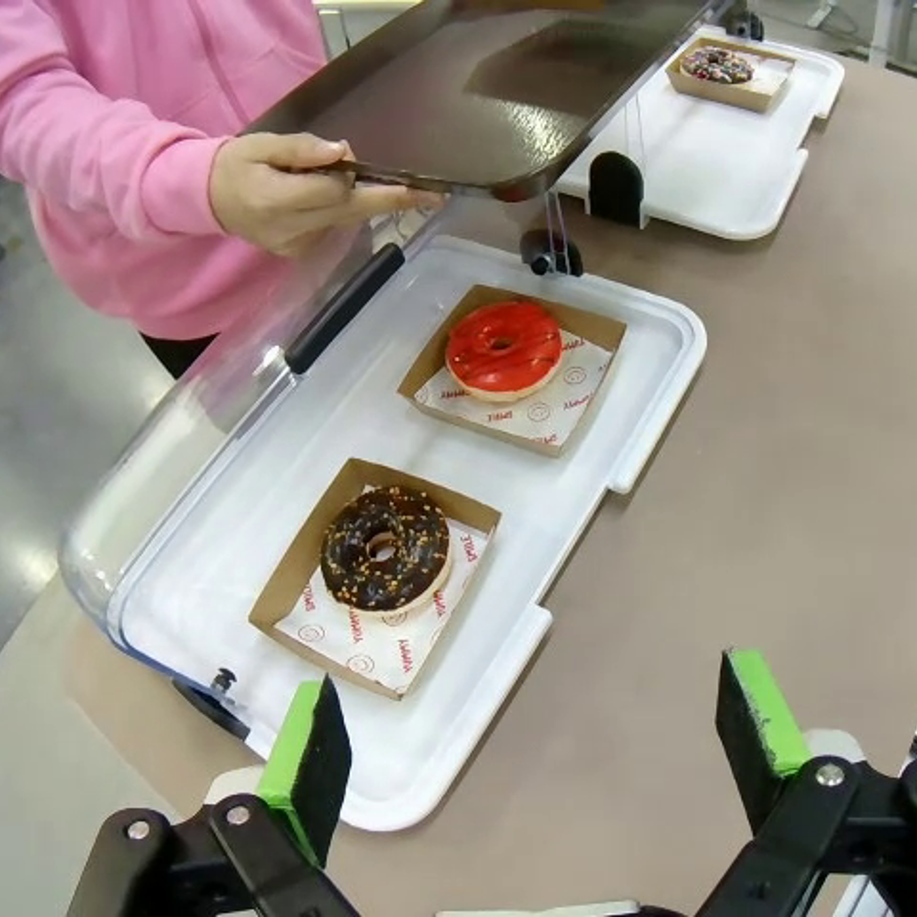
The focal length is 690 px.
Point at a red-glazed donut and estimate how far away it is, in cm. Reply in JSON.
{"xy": [505, 348], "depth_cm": 54.1}
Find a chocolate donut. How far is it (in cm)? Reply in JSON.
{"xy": [386, 554], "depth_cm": 45.8}
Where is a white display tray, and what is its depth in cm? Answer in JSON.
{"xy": [188, 593], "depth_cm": 49.6}
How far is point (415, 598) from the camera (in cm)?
44.2
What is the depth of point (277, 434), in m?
0.56
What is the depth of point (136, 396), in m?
1.92
